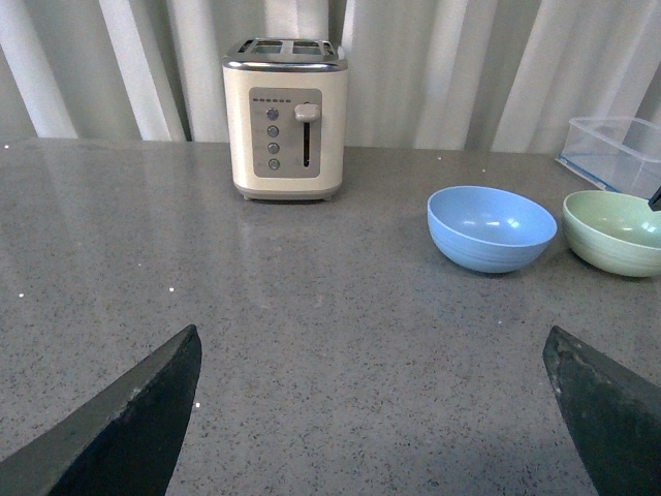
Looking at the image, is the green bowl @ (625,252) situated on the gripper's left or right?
right
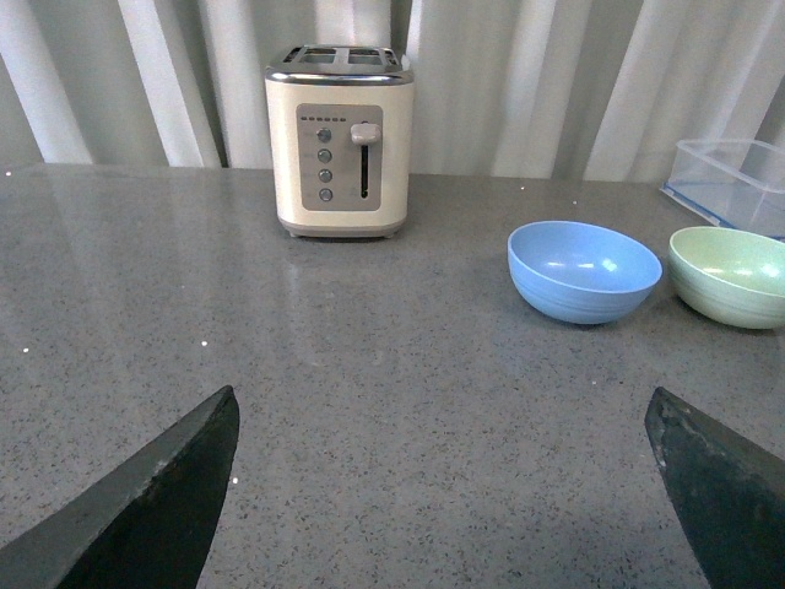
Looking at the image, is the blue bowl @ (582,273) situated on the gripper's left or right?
right
